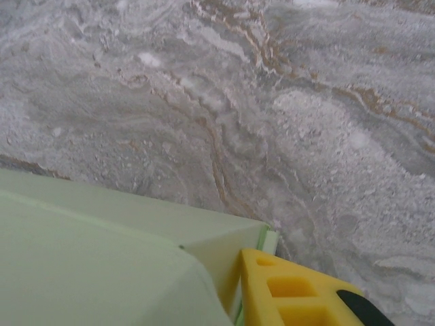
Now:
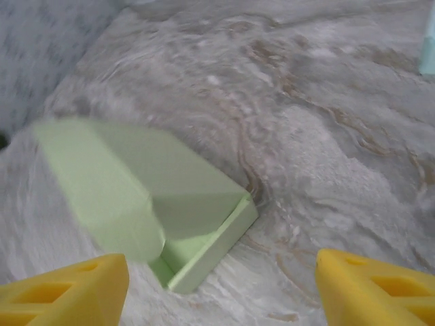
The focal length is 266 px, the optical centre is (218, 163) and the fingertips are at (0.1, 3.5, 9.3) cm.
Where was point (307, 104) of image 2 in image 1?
[314, 85]
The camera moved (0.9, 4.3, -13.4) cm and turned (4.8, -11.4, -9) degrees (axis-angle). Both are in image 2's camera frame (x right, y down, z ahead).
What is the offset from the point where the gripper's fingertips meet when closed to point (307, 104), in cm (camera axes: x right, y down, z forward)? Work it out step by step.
In image 1: (314, 85)
Lens distortion: small
Corrected for the turn = (314, 85) rotated by (-4.8, 11.4, 9) degrees = (387, 123)
Disparity in x = 387 - 307 = 80 px
Pixels from centre = 387 - 218 = 169 px
Depth = (focal length * move right - pixels from centre * move ahead) / disparity = (266 * 0.9 - 169 * (-13.4)) / 80 = (239.4 - (-2264.6)) / 80 = 2504 / 80 = 31.3 cm
Right of the camera = (x - centre x) * depth / focal length = (307 - 218) * 31.3 / 266 = 10.5 cm
Down from the camera = (y - centre y) * depth / focal length = (104 - 163) * 31.3 / 266 = -6.9 cm
Offset = (right, down, depth) - fingertips = (10.5, -6.9, 31.3) - (0.1, 3.5, 9.3) = (10.4, -10.4, 22.0) cm
Between the fingers? no
